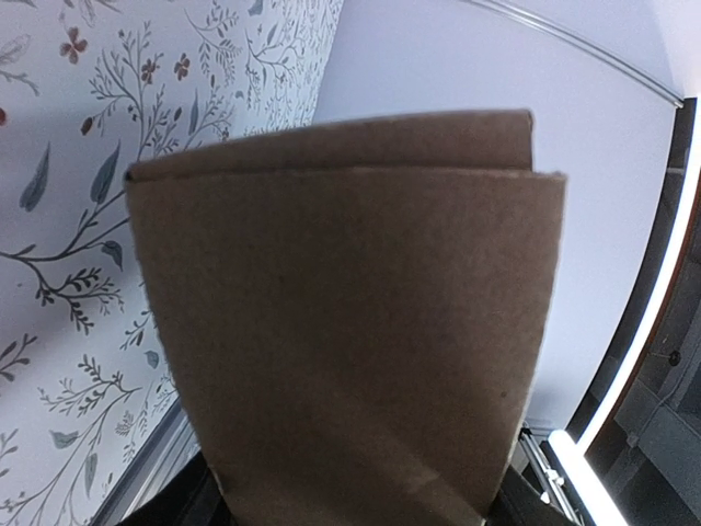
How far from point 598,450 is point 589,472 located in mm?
2058

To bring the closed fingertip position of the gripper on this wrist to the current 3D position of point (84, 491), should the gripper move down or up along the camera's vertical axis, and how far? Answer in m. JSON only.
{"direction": "down", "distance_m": 0.090}

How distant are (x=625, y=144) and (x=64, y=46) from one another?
3.492 ft

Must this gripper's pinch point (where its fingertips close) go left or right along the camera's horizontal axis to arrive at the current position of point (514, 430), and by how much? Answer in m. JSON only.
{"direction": "right", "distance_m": 0.029}

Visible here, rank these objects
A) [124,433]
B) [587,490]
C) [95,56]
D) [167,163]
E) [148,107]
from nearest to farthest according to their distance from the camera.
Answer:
[167,163]
[95,56]
[148,107]
[124,433]
[587,490]

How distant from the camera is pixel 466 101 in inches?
29.20

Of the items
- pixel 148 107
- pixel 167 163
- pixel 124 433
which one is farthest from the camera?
pixel 124 433

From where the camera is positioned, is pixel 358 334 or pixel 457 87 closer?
pixel 358 334

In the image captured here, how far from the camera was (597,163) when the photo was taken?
2.487ft

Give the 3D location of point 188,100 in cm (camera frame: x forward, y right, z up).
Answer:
(20.8, -10.0, 10.0)

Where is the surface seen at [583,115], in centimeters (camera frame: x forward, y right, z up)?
(73.4, 57.1, 34.2)

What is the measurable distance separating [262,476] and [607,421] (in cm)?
281.0

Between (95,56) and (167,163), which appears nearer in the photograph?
(167,163)

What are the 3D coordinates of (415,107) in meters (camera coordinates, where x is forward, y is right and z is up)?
(0.749, 0.147, 0.320)

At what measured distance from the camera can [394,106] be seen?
2.461 ft

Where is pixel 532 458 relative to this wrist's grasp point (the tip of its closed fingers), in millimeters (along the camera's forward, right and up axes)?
(682, 472, -459)

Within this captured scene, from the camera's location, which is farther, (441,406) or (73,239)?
(73,239)

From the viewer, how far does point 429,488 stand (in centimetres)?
6.2

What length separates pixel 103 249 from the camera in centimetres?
16.1

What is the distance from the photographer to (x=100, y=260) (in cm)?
16.0

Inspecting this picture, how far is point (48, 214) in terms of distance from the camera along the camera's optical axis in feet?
0.380

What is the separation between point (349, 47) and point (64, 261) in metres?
0.755

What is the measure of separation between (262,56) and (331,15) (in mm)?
354

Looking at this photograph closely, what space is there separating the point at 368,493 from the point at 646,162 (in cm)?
108.9

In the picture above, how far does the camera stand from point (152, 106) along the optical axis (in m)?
0.171

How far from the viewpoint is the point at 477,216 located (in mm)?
44

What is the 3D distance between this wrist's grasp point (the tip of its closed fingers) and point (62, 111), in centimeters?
15.5
